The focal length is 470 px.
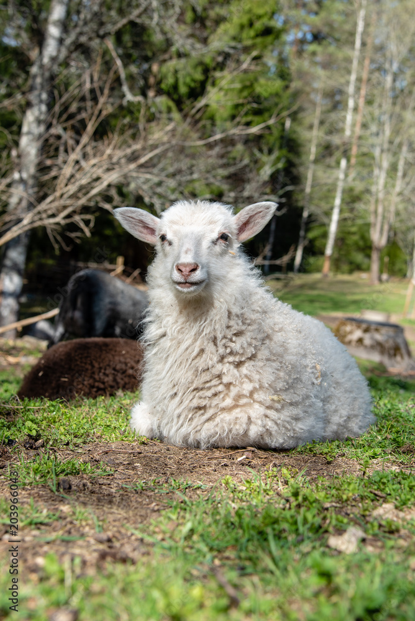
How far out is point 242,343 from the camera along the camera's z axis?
137 inches

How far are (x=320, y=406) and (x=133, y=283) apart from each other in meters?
11.7

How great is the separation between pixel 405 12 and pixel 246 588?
1344 inches

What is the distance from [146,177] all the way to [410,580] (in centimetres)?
854

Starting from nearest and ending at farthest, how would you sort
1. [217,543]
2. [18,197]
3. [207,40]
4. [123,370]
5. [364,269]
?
1. [217,543]
2. [123,370]
3. [18,197]
4. [207,40]
5. [364,269]

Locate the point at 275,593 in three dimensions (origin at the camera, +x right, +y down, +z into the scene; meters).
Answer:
(0.25, 1.04, 1.73)

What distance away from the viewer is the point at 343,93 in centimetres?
3456

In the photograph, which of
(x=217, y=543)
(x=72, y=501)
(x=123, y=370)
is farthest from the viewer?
(x=123, y=370)

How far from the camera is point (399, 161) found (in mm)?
30422

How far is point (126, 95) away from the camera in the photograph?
35.9ft

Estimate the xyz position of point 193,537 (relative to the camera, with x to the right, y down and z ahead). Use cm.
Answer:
(-6, 101, 210)

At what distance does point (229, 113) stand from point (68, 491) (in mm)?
13140

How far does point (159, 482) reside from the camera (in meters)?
2.75

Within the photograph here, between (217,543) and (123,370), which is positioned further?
(123,370)

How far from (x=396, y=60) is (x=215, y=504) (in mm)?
32456

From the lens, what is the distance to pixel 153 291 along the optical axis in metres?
3.87

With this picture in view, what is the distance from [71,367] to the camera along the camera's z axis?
17.2ft

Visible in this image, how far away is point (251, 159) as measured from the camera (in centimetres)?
1551

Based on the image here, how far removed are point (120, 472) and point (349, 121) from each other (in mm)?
30783

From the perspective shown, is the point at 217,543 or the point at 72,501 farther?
the point at 72,501

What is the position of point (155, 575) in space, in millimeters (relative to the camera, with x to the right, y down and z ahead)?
(-199, 1006, 1789)

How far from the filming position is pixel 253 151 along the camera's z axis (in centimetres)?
1563

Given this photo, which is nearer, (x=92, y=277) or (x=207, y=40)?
(x=92, y=277)
